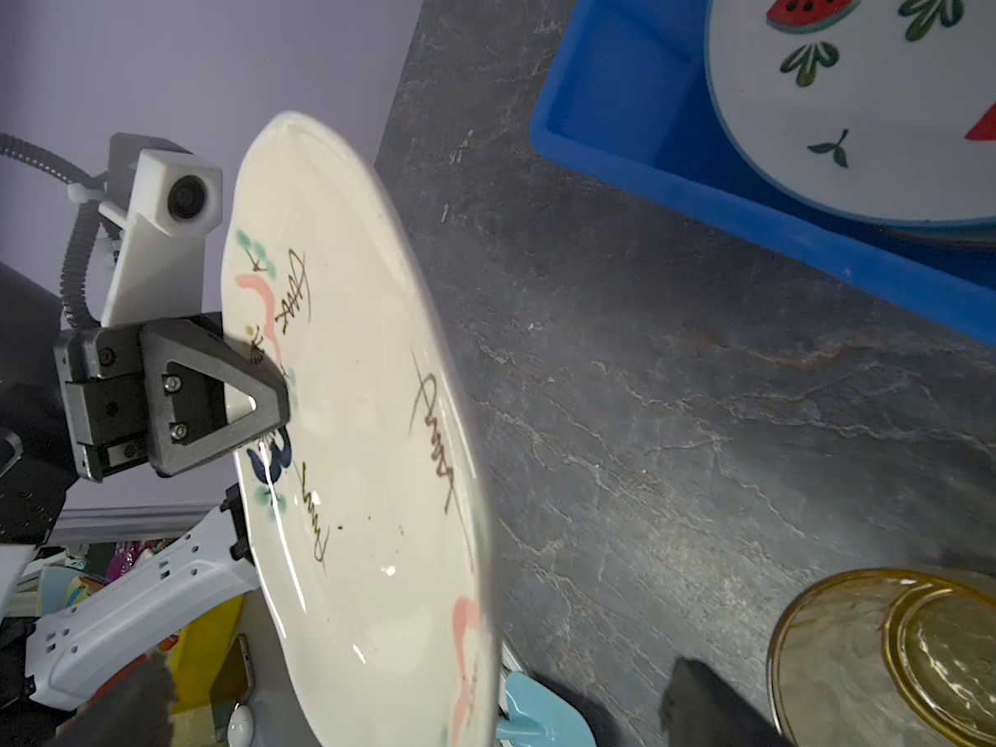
What forward advance puts the fingertips level with the watermelon-print plate at (953, 57)?
180 mm.
Is the watermelon-print plate at (953, 57) leftward or rightward of the gripper?
Right.
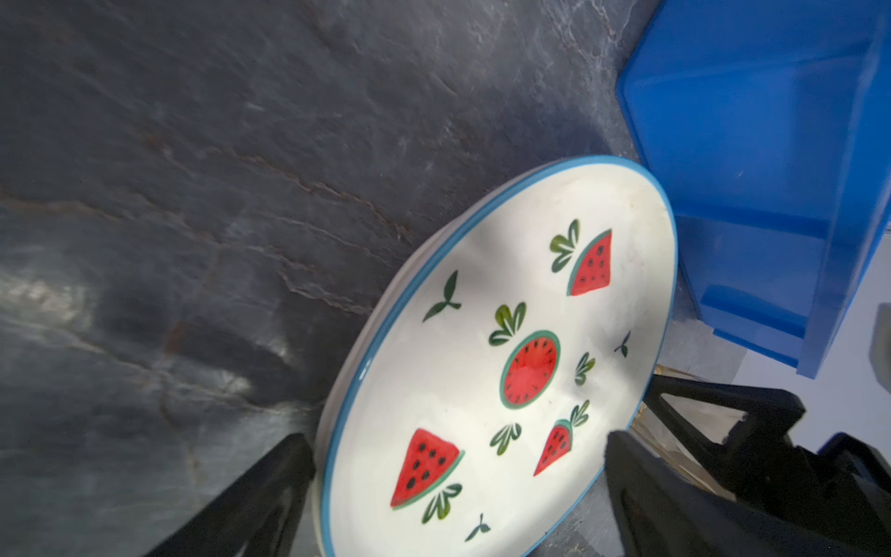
What forward advance puts the fingertips level with the blue plastic bin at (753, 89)?
77 mm.
Is the watermelon-print plate at (499, 364) leftward or rightward of the gripper?
Right.
